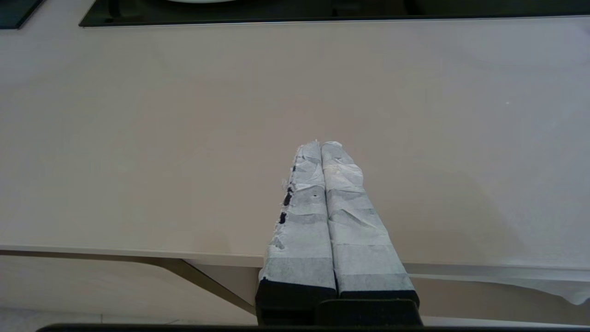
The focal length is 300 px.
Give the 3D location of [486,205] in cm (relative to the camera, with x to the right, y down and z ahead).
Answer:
(14.7, 2.7, 22.9)

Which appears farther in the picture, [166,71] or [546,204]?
[166,71]

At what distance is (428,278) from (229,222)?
15.2 centimetres

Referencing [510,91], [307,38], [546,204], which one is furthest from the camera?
[307,38]

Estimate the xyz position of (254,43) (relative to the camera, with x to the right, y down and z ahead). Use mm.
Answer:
(-47, -147, 345)

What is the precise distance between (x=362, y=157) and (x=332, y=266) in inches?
7.41

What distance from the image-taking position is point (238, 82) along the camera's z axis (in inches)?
12.40

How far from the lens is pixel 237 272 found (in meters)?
0.239

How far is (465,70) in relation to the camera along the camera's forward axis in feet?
0.996

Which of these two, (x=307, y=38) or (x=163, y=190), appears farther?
(x=307, y=38)

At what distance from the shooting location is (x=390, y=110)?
283 millimetres

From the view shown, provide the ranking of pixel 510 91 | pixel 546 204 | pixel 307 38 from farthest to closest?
pixel 307 38 → pixel 510 91 → pixel 546 204

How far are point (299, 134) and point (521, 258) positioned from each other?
19.3 centimetres

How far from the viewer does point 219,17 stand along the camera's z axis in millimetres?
371

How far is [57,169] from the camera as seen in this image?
0.272m

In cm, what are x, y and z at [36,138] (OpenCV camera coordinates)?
(-25.5, -3.2, 29.2)

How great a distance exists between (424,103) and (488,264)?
6.01 inches

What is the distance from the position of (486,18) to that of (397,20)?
103 millimetres

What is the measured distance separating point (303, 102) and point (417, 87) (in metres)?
0.114

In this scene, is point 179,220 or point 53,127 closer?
point 179,220

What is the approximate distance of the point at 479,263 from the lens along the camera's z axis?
20.7 centimetres

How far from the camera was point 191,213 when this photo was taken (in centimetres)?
24.2

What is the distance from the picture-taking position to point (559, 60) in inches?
11.88
